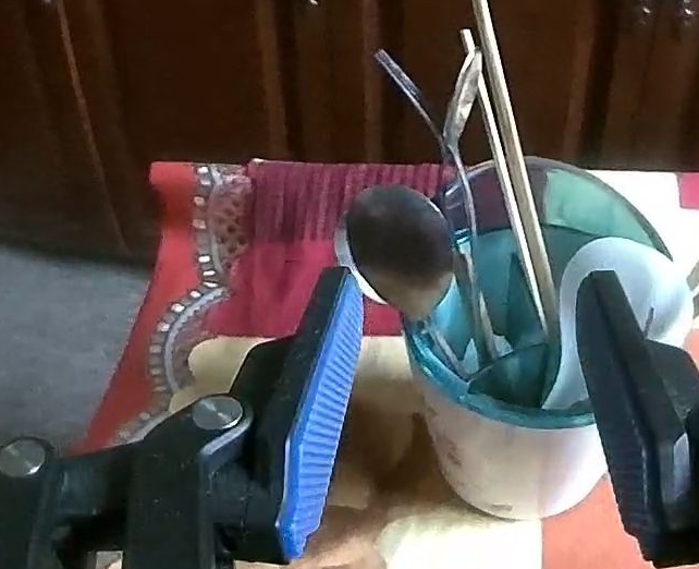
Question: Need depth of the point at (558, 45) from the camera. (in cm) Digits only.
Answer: 73.1

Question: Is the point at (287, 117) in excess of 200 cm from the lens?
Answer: nope

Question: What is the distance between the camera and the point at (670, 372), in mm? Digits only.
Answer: 89

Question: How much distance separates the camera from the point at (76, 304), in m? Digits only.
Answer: 1.160

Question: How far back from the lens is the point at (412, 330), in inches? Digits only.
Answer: 10.3

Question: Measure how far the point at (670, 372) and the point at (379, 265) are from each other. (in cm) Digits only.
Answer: 15.1

